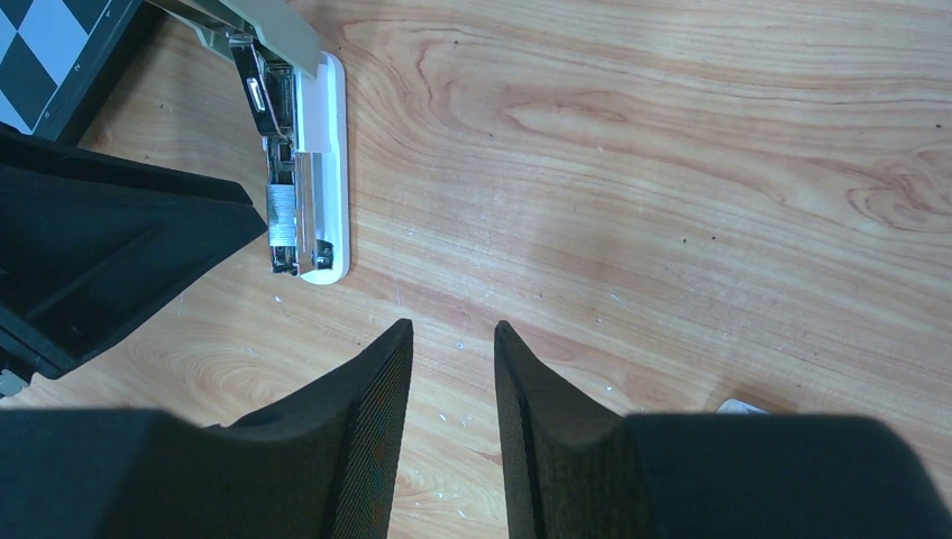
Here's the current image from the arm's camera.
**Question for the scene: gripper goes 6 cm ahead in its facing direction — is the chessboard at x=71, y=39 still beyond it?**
yes

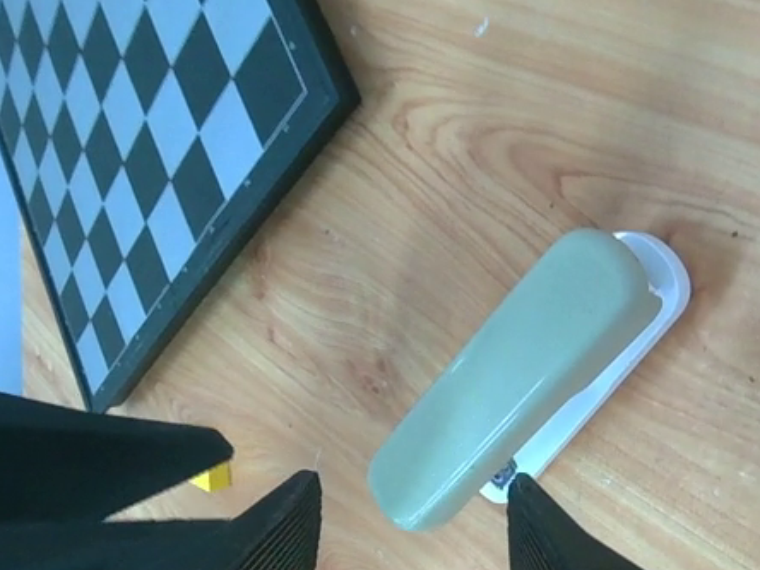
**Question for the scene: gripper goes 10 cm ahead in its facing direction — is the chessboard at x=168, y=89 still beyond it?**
yes

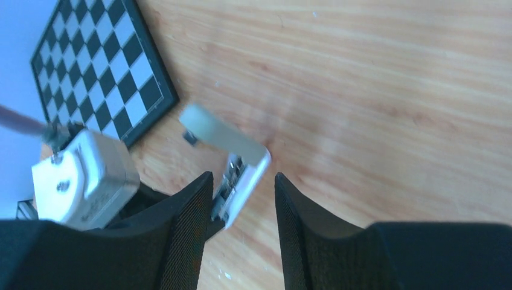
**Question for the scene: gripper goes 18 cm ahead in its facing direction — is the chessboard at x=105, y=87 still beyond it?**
yes

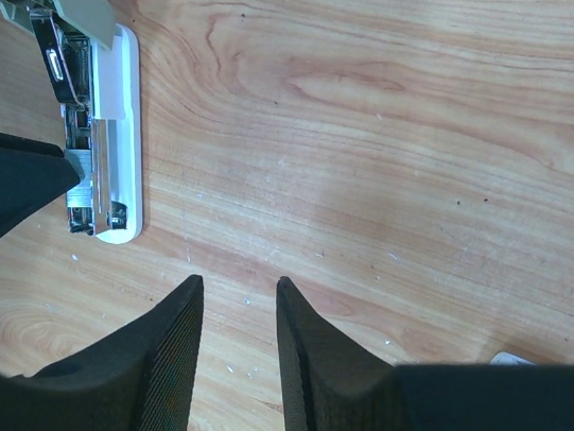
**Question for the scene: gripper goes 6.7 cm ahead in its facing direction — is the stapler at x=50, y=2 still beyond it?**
yes

